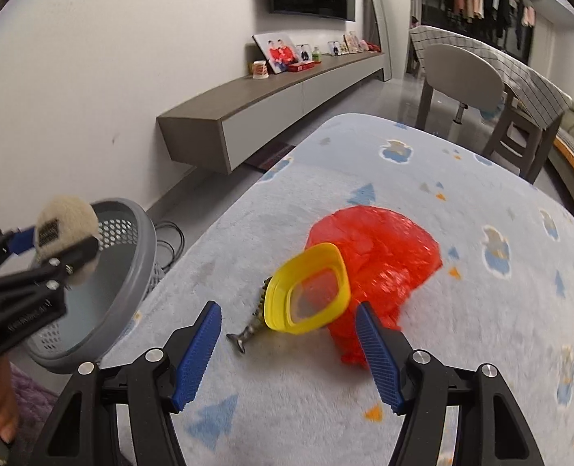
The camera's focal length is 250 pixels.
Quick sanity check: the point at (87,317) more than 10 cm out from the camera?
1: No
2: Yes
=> 2: Yes
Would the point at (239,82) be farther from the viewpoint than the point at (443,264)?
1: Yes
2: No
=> 1: Yes
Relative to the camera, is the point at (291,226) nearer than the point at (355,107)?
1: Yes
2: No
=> 1: Yes
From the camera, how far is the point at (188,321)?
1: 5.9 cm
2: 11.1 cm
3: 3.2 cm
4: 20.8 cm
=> 4: 20.8 cm
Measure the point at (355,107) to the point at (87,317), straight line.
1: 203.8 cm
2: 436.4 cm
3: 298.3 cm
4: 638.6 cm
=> 1: 203.8 cm
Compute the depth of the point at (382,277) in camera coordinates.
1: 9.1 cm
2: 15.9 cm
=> 2: 15.9 cm
